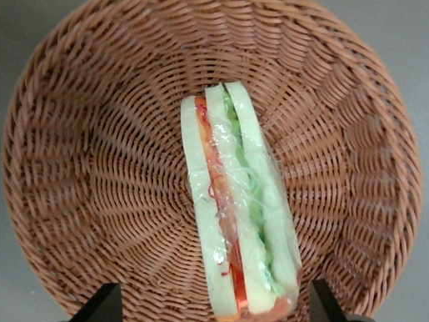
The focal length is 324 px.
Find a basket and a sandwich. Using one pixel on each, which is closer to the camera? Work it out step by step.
Basket: at (69, 138), depth ≈ 25.1 cm
Sandwich: at (236, 206), depth ≈ 17.1 cm
Depths: 17.1 < 25.1
Closer to the camera: sandwich
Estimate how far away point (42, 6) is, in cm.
25.5
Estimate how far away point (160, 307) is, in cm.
28.2
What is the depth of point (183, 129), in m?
0.200
